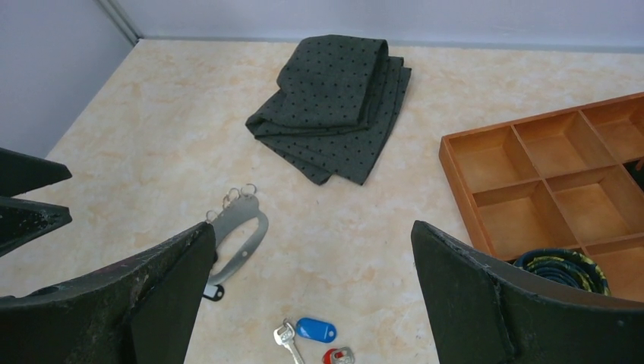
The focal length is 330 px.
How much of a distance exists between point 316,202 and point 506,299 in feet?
1.32

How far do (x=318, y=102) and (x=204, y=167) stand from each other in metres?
0.22

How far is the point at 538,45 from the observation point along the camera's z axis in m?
0.55

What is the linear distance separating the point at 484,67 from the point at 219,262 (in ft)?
1.70

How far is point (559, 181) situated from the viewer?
387 mm

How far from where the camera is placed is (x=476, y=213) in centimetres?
37.0

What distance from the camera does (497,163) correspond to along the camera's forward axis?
443mm

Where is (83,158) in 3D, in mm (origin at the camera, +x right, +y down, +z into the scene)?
(-459, -49, 625)

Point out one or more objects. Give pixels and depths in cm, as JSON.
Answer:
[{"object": "loose blue key", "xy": [315, 330], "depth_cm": 38.2}]

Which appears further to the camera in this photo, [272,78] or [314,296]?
[272,78]

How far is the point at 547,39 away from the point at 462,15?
0.482ft

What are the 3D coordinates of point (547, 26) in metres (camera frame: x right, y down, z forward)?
(0.367, -0.257, 0.529)

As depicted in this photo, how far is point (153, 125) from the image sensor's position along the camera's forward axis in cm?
63.0

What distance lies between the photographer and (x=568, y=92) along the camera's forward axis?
1.593ft

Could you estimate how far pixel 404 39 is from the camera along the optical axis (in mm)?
618

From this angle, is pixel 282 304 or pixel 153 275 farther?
pixel 282 304

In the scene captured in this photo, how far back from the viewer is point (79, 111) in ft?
2.43

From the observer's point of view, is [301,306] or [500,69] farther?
[500,69]
